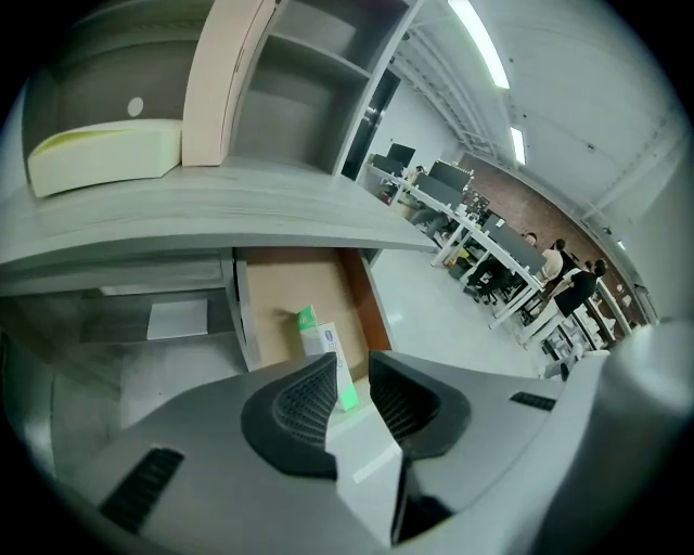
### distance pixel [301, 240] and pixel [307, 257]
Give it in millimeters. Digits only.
153

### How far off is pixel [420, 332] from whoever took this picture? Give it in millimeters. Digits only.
1151

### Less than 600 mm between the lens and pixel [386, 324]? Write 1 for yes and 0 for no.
1

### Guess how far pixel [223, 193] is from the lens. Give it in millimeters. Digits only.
133

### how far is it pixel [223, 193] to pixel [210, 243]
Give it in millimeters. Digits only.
78

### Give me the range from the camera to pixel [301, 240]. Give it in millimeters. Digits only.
131

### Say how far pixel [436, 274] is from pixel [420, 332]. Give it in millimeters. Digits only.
1116

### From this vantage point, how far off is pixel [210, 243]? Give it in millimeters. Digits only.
94

